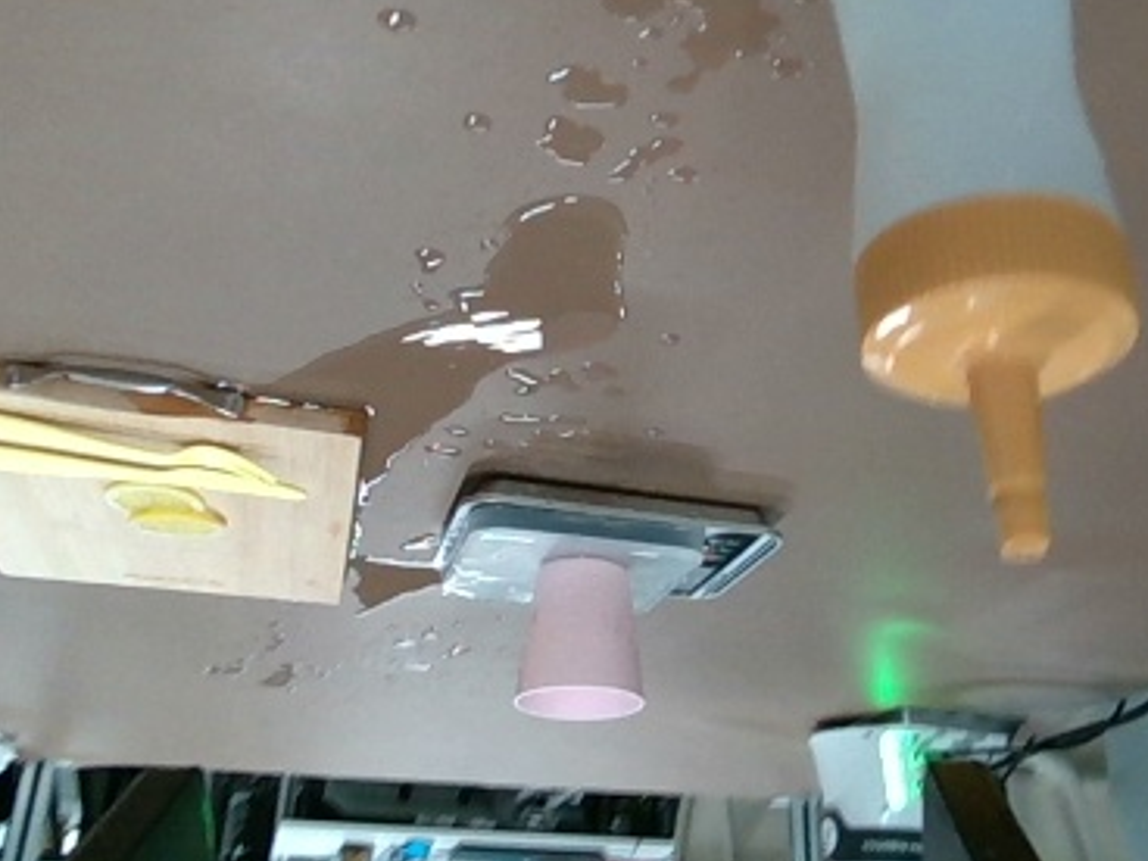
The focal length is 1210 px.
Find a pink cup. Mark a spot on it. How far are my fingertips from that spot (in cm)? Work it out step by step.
Where the fingertips would meet: pixel (570, 778), depth ≈ 16.4 cm
Pink cup: pixel (575, 669), depth ≈ 68.1 cm
Forward = object depth − fingertip depth = 68.1 − 16.4 = 51.7 cm
Right of the fingertips ≈ -3.1 cm
Down from the fingertips ≈ 12.7 cm
Total distance = √(forward² + right² + down²) = √(51.7² + (-3.1)² + 12.7²) = 53.3 cm
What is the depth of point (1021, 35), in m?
0.26
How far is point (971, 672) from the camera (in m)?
1.17
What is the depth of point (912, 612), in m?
0.98
